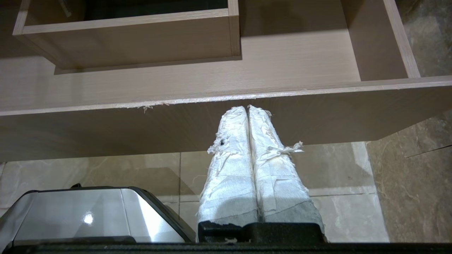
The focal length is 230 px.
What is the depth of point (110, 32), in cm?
40.4
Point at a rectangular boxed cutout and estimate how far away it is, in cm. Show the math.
Location: (141, 38)
Endpoints: (14, 36), (239, 36)
Size in pixels = 239 − 14 = 225 px
True size ≈ 40.2 cm
Distance = focal length × true size ÷ size in pixels = 230 × 40.2 ÷ 225 = 41.1 cm
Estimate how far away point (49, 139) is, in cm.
34.9
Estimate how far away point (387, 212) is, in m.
0.580
